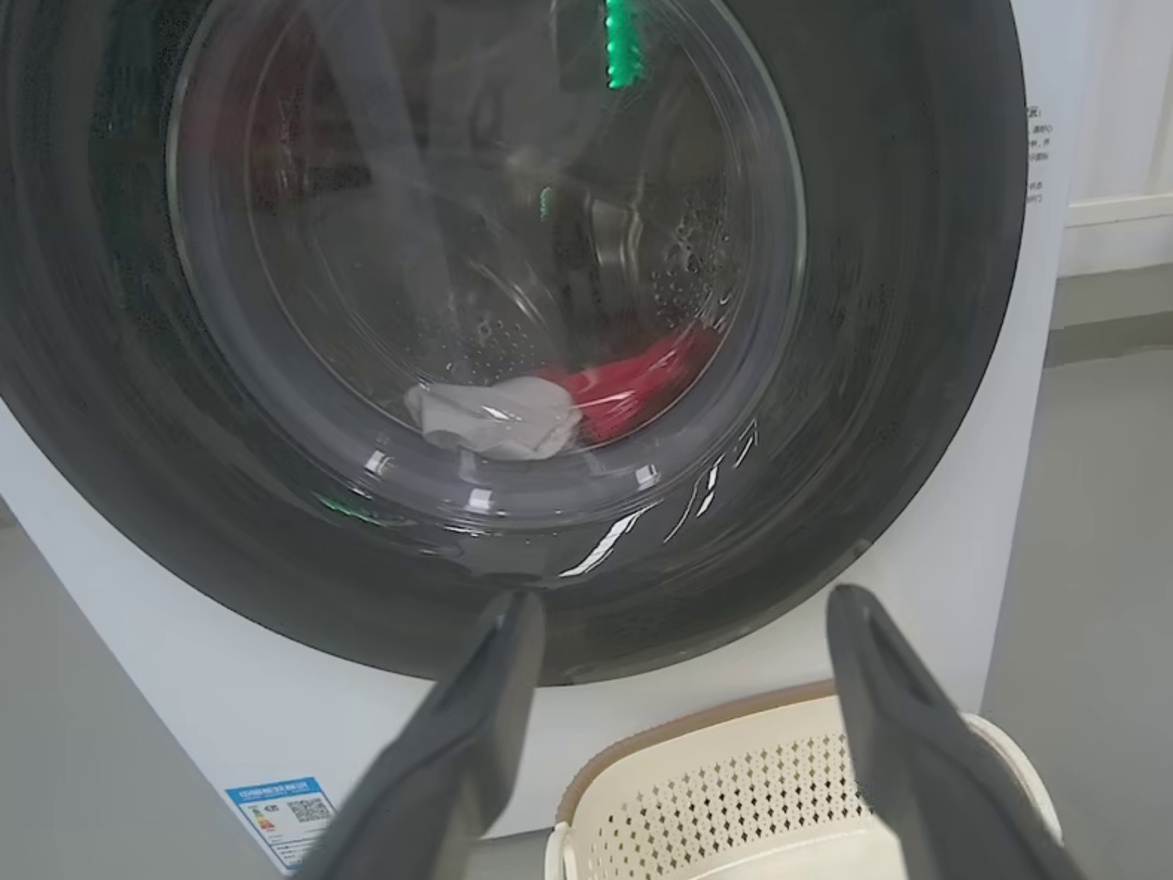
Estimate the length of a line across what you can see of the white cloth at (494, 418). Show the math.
Real size ≈ 11.0 cm
Endpoints: (416, 418), (579, 418)
Size in pixels = 579 - 416 = 163 px
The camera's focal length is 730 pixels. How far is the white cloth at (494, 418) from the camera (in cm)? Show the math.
Distance = focal length * real size / size in pixels = 730 * 11.0 / 163 = 49.3 cm
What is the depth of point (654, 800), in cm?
56.9
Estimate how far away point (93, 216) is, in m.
0.32
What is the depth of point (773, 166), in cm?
37.0
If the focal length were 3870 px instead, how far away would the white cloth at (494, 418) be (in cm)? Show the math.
Distance = focal length * real size / size in pixels = 3870 * 11.0 / 163 = 261.2 cm
